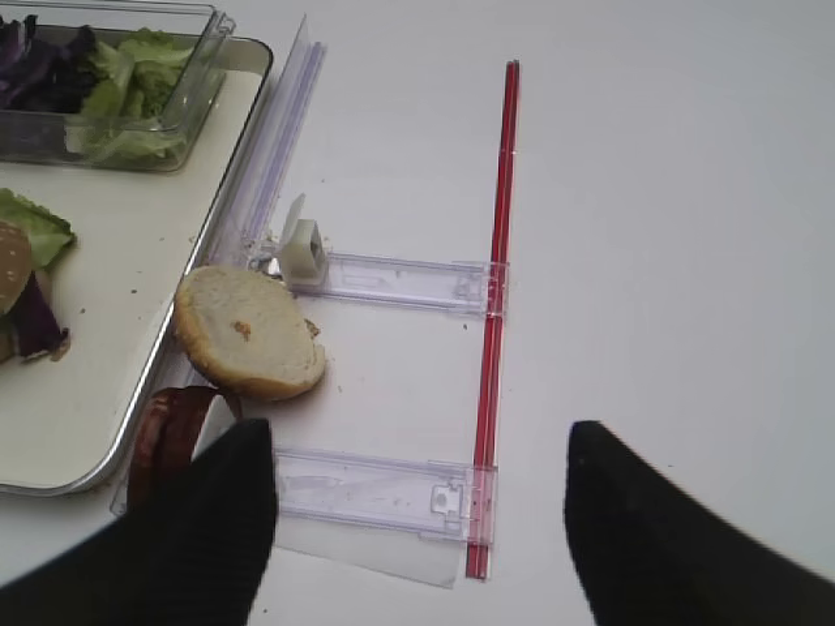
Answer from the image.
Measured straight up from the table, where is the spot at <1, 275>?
5.4 cm.

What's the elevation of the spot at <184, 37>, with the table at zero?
3.6 cm.

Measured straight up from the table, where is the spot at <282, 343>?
2.2 cm.

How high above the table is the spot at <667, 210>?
0.0 cm.

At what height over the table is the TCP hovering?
21.3 cm.

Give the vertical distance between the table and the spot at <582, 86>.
0.0 cm.

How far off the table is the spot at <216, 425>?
5.1 cm.

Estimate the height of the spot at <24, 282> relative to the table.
4.1 cm.

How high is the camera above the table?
33.1 cm.

